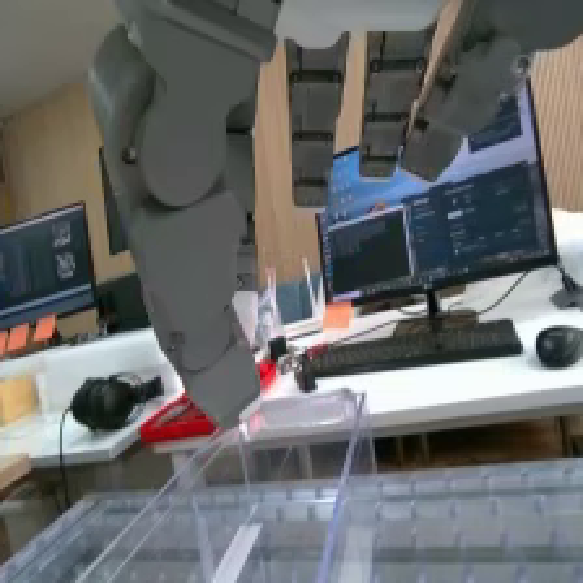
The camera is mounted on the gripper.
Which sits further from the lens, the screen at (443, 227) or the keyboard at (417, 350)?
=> The screen, it's more distant.
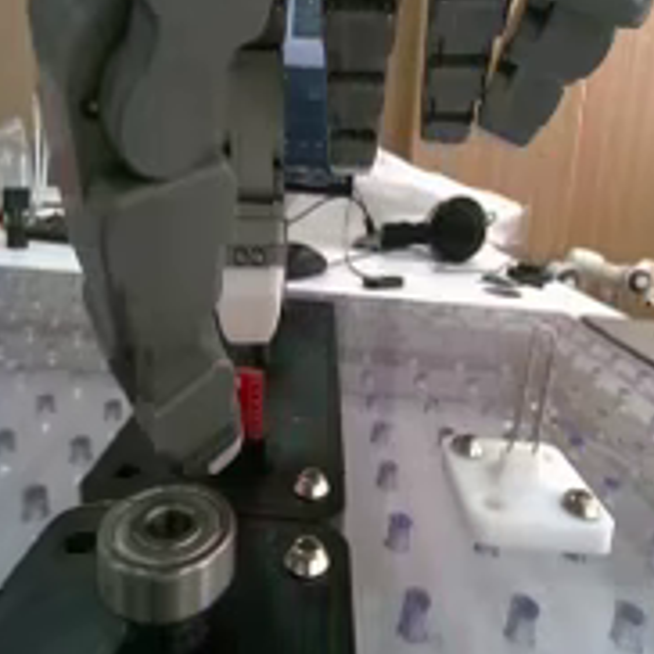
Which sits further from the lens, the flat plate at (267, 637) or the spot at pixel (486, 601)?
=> The spot at pixel (486, 601), it's more distant.
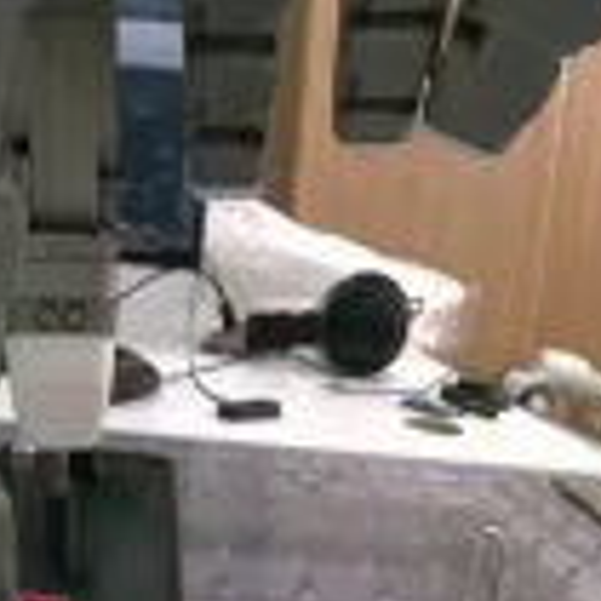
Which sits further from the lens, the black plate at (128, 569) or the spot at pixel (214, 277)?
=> The spot at pixel (214, 277), it's more distant.
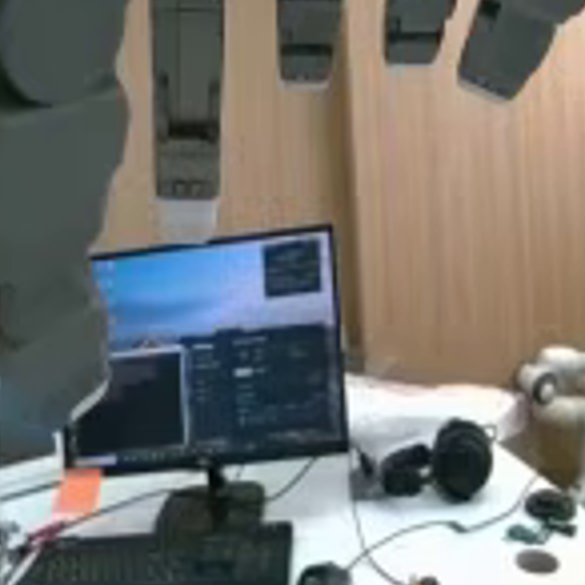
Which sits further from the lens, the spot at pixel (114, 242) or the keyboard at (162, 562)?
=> The spot at pixel (114, 242), it's more distant.
